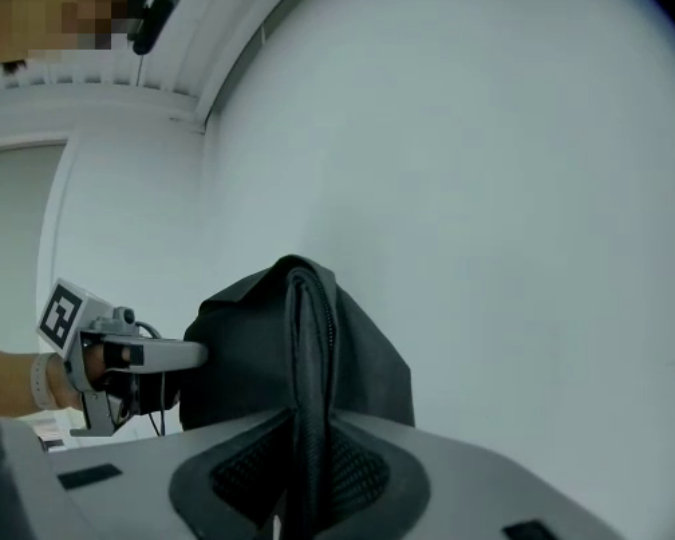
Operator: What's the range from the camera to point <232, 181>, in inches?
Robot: 34.3 inches
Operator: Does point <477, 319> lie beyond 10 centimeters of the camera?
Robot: yes
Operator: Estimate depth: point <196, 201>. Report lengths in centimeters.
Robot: 108.8 centimeters
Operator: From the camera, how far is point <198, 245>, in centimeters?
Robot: 105.7 centimeters
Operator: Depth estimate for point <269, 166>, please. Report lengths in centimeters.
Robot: 65.8 centimeters
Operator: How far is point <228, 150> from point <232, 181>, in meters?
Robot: 0.255 meters
